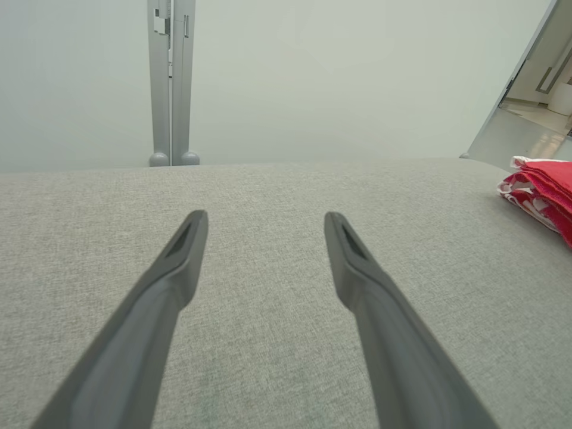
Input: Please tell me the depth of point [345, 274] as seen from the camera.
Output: about 8.5 cm
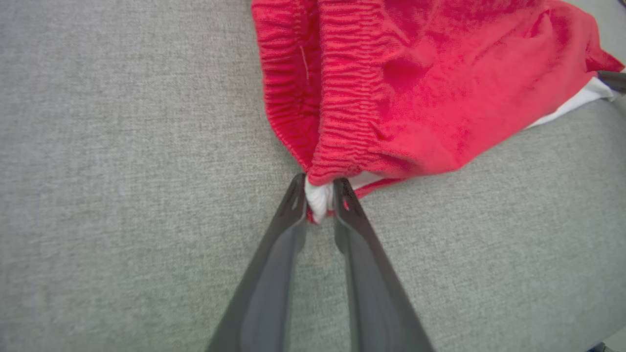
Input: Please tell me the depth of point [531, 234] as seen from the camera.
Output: about 12.9 cm
